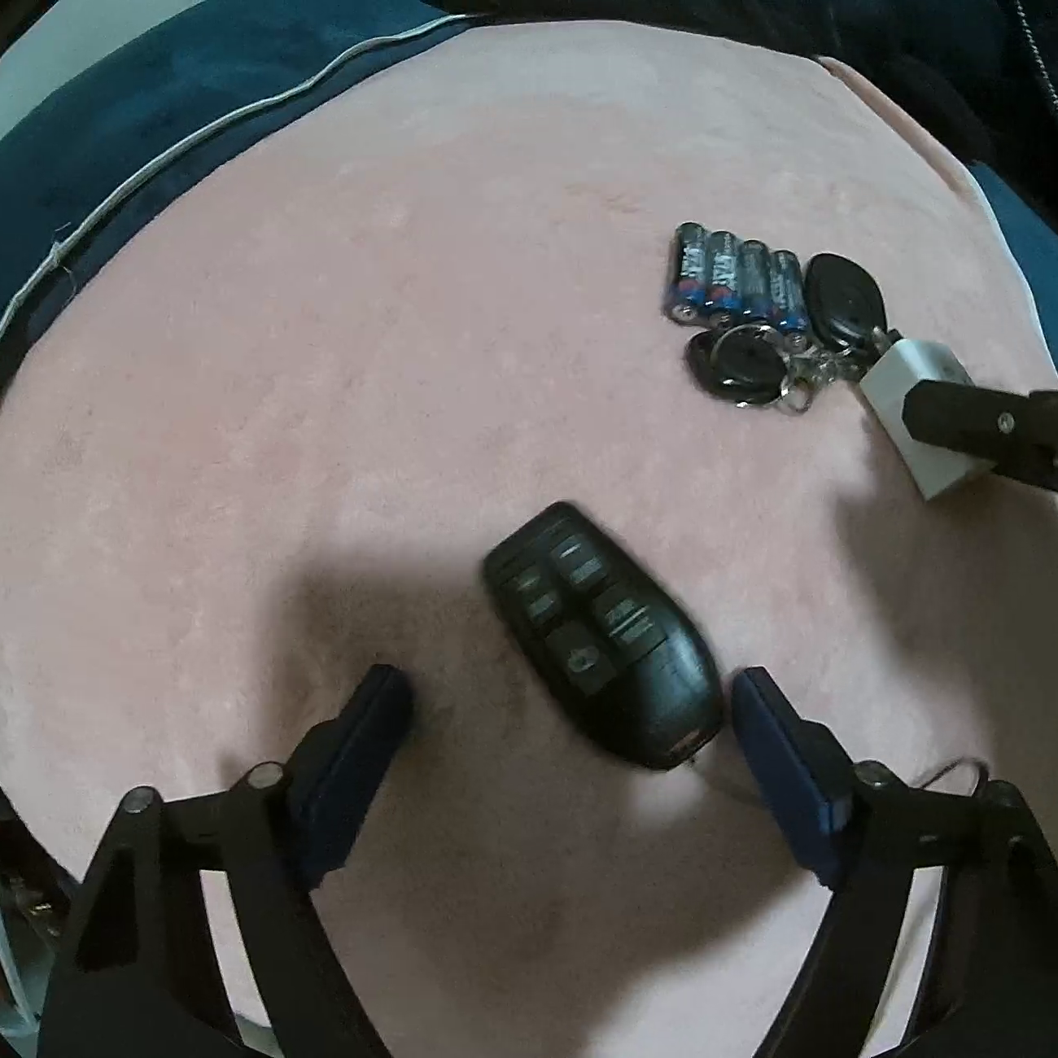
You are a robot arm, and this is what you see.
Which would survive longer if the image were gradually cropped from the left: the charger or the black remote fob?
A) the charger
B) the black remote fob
A

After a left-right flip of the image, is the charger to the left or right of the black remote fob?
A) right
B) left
B

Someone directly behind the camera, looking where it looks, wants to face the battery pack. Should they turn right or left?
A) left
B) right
B

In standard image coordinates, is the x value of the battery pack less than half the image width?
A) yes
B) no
B

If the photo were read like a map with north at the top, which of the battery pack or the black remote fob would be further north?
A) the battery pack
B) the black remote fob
A

